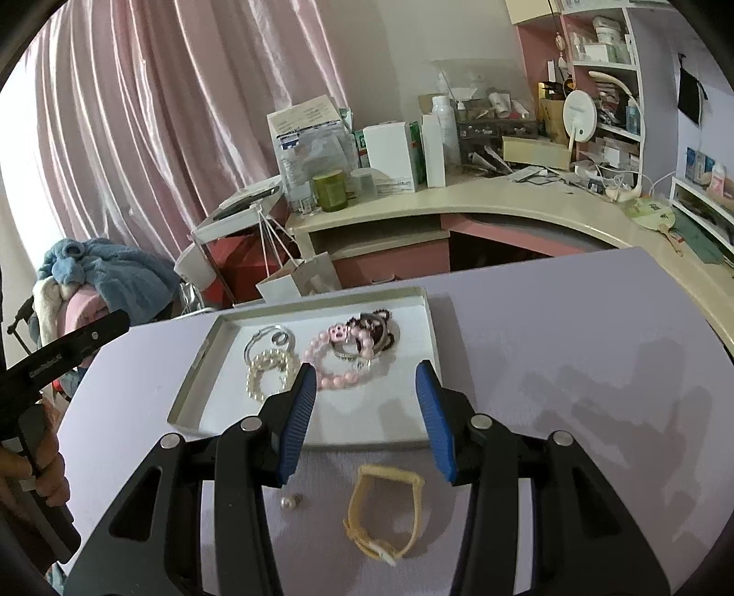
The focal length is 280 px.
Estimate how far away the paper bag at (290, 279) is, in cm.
70.2
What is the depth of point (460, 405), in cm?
8.8
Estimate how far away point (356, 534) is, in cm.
14.7
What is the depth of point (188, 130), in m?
0.741
